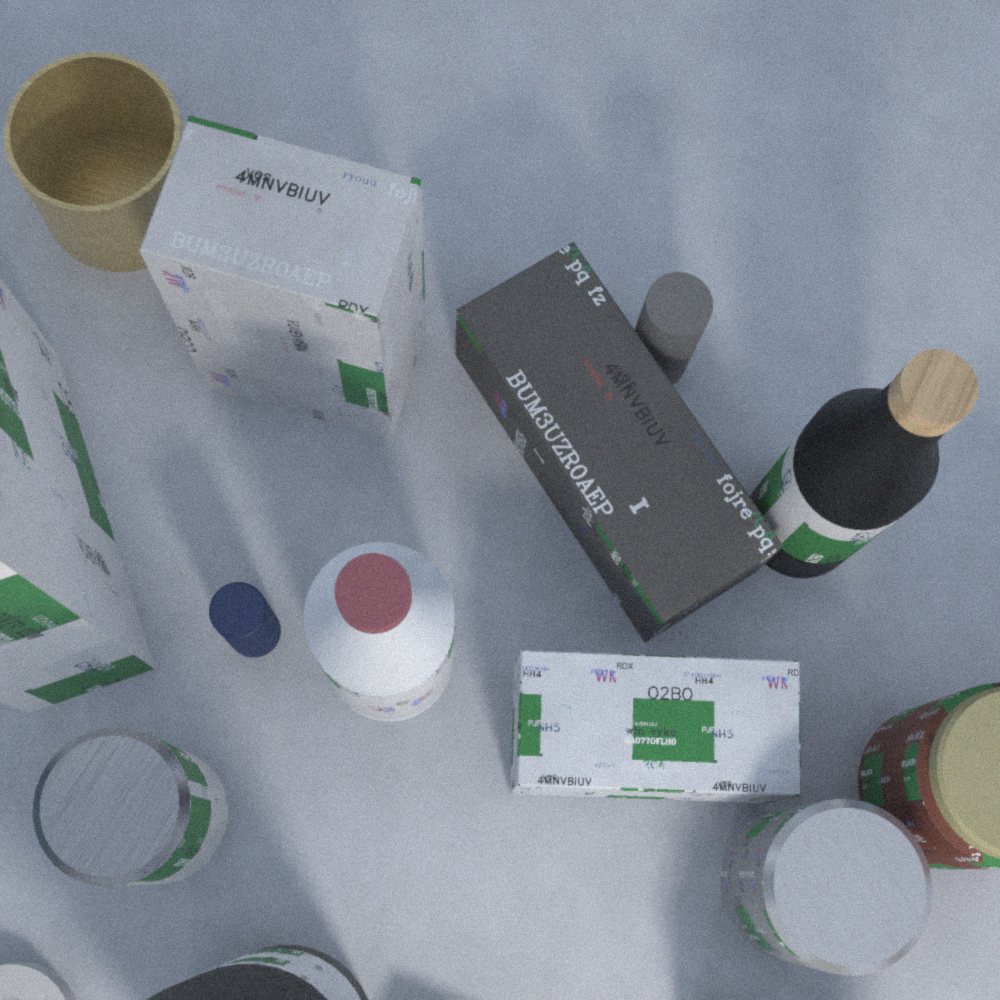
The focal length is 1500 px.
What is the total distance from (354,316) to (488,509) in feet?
0.625

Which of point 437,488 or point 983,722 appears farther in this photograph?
point 437,488

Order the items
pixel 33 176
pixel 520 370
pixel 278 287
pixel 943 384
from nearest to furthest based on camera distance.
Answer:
pixel 943 384
pixel 278 287
pixel 520 370
pixel 33 176

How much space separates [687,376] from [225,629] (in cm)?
28.5

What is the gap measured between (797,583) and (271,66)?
1.349 feet

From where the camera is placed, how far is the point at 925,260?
834mm

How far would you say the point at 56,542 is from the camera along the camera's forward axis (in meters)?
0.611

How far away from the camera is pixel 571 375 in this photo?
29.01 inches

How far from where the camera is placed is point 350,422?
2.582ft

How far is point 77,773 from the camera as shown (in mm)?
631

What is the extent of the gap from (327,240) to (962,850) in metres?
0.380

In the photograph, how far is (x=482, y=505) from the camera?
2.594ft

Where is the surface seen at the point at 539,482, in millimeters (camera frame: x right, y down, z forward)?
(21, -9, 793)

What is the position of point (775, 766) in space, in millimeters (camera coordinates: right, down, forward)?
(126, 122, 686)

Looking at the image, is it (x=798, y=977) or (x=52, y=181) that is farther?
(x=52, y=181)

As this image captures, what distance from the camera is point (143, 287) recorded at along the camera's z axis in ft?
2.668

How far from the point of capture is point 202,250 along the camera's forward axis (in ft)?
2.045
